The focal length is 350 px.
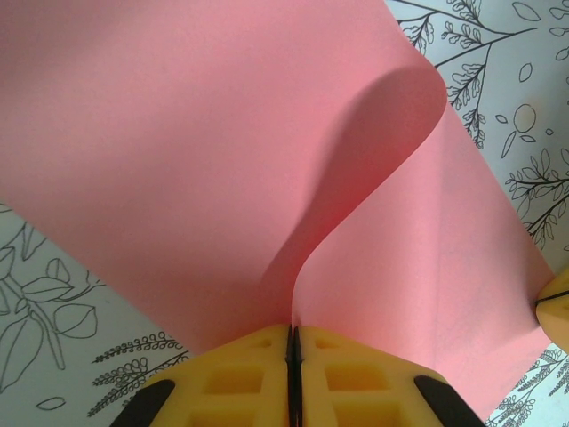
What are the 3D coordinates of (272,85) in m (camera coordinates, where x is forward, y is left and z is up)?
(0.085, 0.004, 0.031)

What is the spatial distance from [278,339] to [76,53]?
0.076 meters

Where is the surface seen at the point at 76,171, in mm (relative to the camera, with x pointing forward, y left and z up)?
(75, 46, 9)

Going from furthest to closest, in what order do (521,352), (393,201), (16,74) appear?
(521,352) → (393,201) → (16,74)

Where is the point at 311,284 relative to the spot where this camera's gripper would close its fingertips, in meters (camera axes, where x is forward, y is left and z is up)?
(0.001, -0.005, 0.015)

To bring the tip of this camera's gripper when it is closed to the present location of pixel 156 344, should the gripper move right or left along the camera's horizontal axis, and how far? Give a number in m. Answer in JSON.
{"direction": "left", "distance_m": 0.034}

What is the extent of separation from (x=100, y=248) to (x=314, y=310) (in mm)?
56

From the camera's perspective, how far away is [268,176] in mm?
87

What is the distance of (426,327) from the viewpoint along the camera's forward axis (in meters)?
0.107

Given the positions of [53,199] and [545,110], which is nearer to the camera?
[53,199]

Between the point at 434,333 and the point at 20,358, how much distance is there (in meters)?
0.111

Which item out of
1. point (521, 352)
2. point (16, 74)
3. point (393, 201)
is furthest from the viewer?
point (521, 352)

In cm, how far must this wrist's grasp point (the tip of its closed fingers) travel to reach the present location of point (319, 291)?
1.5

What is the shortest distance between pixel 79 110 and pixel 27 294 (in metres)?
0.042

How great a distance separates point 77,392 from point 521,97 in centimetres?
14.9

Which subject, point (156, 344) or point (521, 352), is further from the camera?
point (521, 352)

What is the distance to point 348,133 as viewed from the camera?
0.302 ft

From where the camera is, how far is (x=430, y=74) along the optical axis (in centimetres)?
9.7

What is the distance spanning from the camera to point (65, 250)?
7.7cm

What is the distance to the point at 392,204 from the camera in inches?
3.83

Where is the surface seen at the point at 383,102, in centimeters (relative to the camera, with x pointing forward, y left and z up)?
(9.4, -2.6, 3.0)

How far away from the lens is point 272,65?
84 mm

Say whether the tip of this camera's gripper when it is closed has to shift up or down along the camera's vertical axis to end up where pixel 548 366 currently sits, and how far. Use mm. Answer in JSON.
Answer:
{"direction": "down", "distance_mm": 23}

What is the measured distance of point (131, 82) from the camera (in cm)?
7.6

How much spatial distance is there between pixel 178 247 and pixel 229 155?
2.6 cm

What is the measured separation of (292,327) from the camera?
88mm
